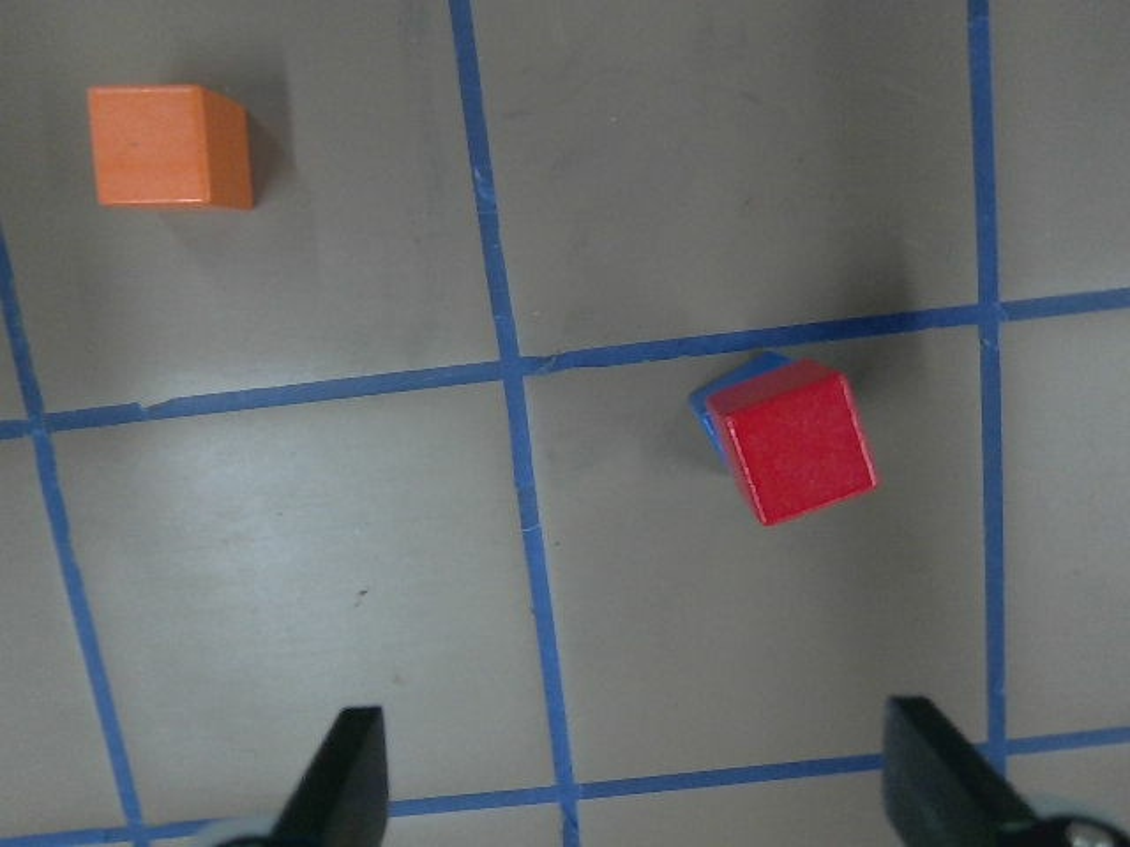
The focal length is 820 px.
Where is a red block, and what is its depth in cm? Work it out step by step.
Location: (790, 431)
Edge pixels: (730, 463), (856, 418)
Size in pixels = sqrt((856 - 730)^2 + (463 - 418)^2) = 134 px
Real size ≈ 5.1 cm
Depth = focal length * real size / size in pixels = 820 * 5.1 / 134 = 31.2 cm
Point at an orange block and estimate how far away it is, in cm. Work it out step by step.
Location: (170, 142)
Edge pixels: (171, 85), (171, 207)
Size in pixels = 207 - 85 = 122 px
Real size ≈ 5.0 cm
Depth = focal length * real size / size in pixels = 820 * 5.0 / 122 = 33.6 cm
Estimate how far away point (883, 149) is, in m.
0.390
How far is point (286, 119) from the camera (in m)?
0.390
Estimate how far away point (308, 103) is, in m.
0.389
